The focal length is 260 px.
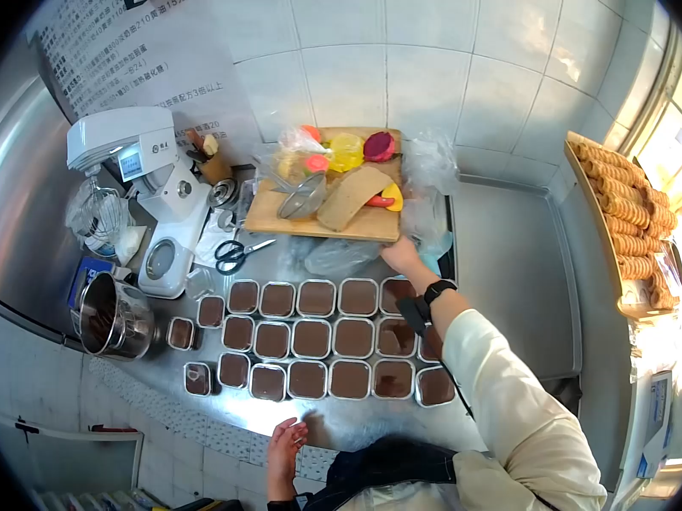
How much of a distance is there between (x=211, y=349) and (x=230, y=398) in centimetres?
13.3

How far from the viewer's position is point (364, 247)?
57.7 cm

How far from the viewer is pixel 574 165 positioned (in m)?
0.343

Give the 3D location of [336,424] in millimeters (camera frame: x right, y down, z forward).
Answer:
(-12, 370, 487)

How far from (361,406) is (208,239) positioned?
62.8 cm

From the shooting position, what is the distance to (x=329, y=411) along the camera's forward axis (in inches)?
19.80

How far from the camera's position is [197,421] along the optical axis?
3.874 ft

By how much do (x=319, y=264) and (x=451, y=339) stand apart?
1.089 ft

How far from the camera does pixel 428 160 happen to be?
0.509 meters

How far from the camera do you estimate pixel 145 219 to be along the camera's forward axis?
2.807 feet

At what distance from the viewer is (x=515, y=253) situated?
2.325ft

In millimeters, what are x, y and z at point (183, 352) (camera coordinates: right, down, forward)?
(-432, 263, 586)

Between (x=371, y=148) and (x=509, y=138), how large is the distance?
43.8 centimetres

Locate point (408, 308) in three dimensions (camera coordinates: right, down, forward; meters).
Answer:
(0.111, 0.087, 0.419)

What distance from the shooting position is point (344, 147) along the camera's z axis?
58.2 centimetres

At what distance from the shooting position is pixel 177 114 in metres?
0.652

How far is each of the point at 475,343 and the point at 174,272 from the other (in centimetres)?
77.3

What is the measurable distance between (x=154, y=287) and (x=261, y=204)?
46.5cm
